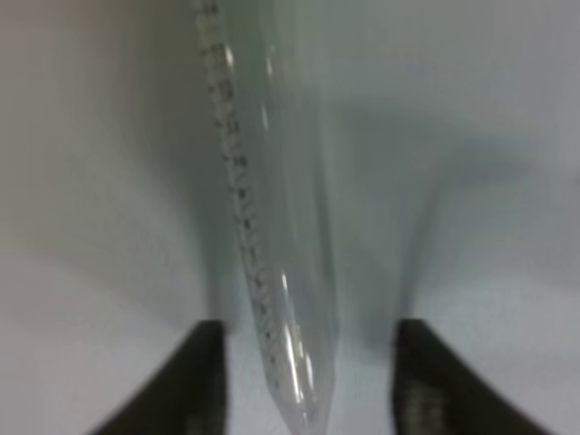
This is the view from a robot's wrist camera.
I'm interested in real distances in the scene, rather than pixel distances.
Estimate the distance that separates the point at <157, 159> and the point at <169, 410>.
62 millimeters

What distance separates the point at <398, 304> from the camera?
137 millimeters

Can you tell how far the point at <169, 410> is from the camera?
83 millimeters

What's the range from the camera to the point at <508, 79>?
115 millimeters

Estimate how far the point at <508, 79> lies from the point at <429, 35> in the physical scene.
19 millimeters

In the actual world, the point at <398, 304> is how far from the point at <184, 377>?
64 millimeters

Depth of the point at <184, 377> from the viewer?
91 millimeters

